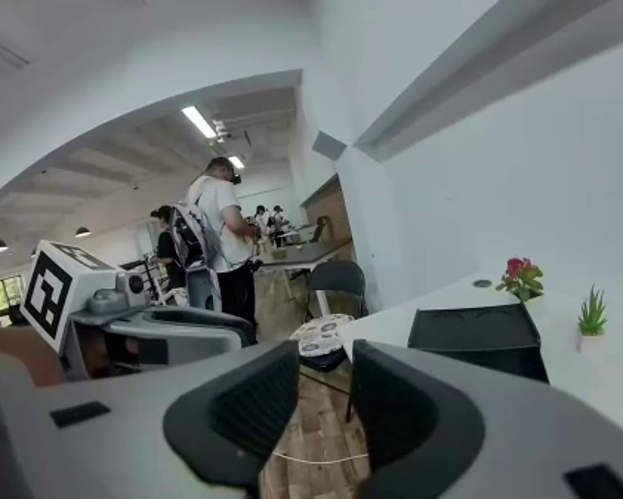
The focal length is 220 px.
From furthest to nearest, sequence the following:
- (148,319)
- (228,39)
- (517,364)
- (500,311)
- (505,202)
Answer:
(228,39) → (505,202) → (500,311) → (517,364) → (148,319)

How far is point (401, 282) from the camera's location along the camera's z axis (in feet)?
4.780

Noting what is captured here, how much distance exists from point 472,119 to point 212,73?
5.309 ft

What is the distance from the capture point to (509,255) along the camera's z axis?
0.599 meters

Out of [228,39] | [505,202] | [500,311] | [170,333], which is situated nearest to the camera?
[170,333]

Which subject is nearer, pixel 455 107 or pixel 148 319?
pixel 148 319

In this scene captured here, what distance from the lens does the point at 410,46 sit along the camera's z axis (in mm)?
527

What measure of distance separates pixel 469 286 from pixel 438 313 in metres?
0.314

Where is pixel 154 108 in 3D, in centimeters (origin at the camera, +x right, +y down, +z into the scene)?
(-117.5, -101.0, 129.2)

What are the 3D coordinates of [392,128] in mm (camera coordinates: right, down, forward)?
(442, -663, 1075)

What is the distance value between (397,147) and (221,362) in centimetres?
129.9

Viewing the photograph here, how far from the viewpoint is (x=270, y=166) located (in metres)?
4.533

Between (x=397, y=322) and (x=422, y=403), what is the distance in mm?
622

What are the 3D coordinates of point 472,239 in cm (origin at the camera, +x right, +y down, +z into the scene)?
(63.5, -3.3, 76.1)

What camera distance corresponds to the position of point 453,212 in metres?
0.835

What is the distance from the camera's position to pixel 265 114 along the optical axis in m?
3.177

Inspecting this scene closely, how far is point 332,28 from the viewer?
996 mm

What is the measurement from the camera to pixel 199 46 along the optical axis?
118.8cm

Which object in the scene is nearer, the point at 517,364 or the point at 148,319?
the point at 148,319

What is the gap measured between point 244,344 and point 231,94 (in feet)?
6.116

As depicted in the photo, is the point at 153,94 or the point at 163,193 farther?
the point at 163,193

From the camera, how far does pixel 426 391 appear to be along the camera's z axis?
0.063 meters
